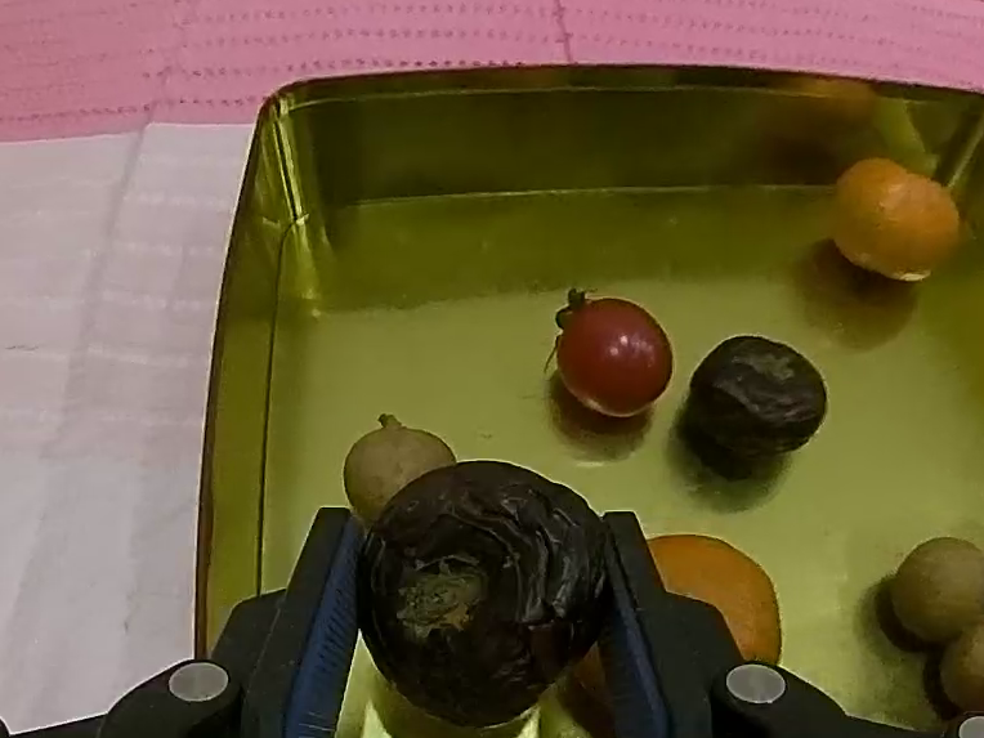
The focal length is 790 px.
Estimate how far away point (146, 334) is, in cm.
21.1
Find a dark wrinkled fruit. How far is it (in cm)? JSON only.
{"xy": [479, 578], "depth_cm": 10.3}
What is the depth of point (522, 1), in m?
0.315
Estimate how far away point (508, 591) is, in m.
0.101
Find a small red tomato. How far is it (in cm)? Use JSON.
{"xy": [615, 345], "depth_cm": 18.2}
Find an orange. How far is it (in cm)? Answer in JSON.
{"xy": [894, 218], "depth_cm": 20.2}
